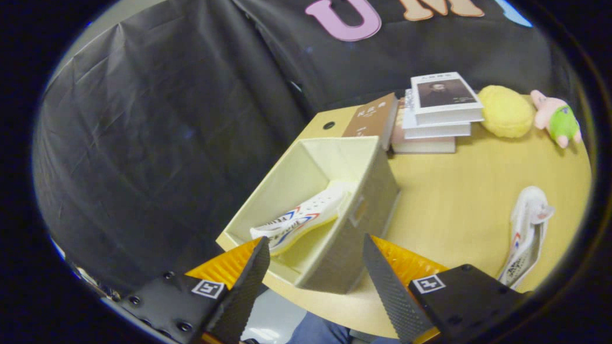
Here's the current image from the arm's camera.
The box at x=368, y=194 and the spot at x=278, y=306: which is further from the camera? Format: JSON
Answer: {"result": "spot at x=278, y=306"}
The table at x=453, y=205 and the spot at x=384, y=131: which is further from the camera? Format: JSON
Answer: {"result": "spot at x=384, y=131"}
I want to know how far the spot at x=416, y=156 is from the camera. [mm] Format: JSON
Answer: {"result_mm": 427}
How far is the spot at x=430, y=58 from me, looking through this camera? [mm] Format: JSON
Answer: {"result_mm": 537}
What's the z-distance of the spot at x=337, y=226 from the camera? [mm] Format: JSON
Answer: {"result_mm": 210}
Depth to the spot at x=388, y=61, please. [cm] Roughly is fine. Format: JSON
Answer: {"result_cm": 68}
